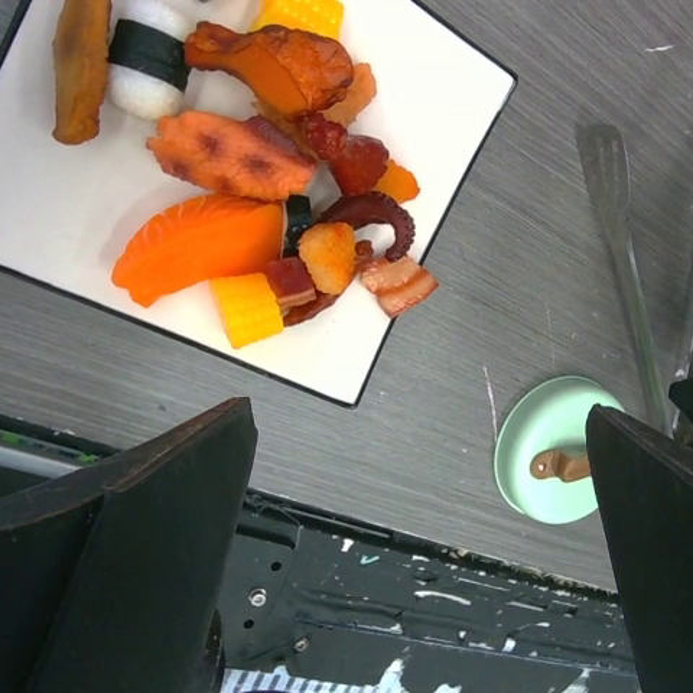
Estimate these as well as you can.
Prompt: Looking at this photo, which direction (right or left) should the gripper shift to line up with the food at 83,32?
Response: Left.

Prompt: The camera is staying still. Which way should the white plate at 54,210 move so it's centred from side to side in the photo?
Response: Right.

Prompt: Considering only the image's vertical axis, to reach the food, which way does the white plate at 54,210 need to move?
Response: Up.

